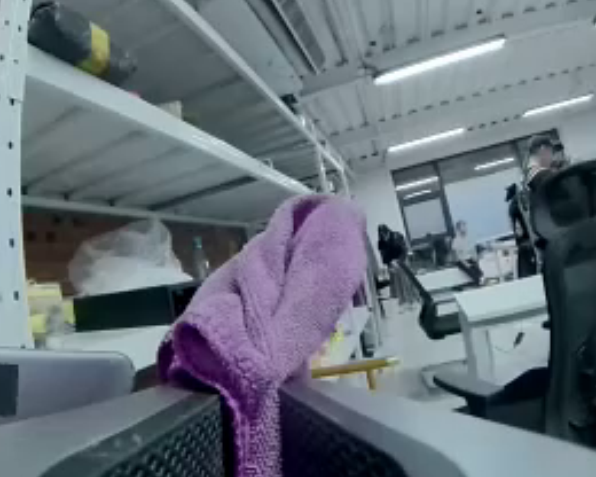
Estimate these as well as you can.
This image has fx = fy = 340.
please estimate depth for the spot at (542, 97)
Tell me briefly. 3.85 m or so.
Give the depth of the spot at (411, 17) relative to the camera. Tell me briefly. Somewhere near 2.54 m.
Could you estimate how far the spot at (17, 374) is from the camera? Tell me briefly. Somewhere near 0.11 m.
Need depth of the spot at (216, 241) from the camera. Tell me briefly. That's 1.99 m.
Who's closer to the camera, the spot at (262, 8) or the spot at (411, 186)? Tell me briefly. The spot at (262, 8) is closer.
